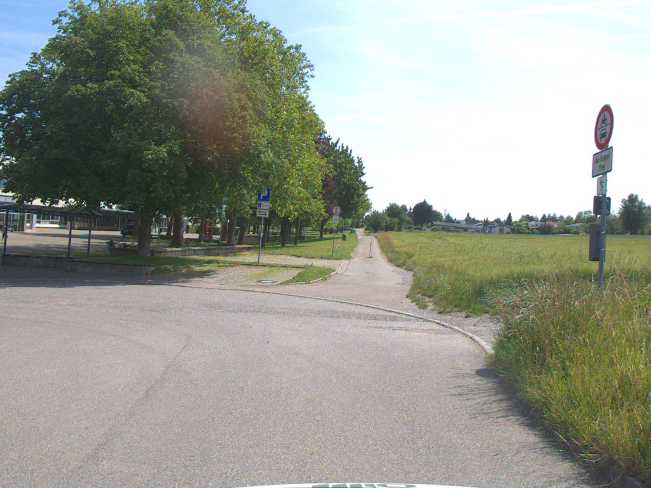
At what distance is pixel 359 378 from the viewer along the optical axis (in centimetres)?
749

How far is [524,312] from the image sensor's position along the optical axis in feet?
22.4

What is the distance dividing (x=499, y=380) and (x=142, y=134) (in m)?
18.7

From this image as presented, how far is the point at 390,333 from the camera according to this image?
455 inches

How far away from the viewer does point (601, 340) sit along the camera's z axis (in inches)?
230

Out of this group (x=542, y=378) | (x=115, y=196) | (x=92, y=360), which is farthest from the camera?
(x=115, y=196)

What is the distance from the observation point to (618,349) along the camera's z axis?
5.80 metres

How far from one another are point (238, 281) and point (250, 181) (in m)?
3.90

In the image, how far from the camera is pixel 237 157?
24.3 meters

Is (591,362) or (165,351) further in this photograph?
(165,351)

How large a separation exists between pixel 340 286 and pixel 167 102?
8592 millimetres

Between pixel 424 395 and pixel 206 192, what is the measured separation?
23.1 m

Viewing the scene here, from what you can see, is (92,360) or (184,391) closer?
(184,391)

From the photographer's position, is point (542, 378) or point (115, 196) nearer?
point (542, 378)

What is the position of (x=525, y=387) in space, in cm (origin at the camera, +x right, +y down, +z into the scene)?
(197, 135, 646)

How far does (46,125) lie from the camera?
79.4ft

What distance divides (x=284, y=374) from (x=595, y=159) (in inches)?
205

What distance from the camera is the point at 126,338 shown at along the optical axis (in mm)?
10490

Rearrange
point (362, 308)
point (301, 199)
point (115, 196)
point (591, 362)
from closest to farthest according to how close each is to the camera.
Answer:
point (591, 362)
point (362, 308)
point (115, 196)
point (301, 199)

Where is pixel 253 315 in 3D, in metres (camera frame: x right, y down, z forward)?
(-1.53, 1.46, 13.97)

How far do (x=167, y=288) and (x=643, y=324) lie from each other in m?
17.5

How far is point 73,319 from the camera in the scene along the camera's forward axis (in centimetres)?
1291

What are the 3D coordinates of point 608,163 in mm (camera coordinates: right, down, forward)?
(3852, -1041, 8921)
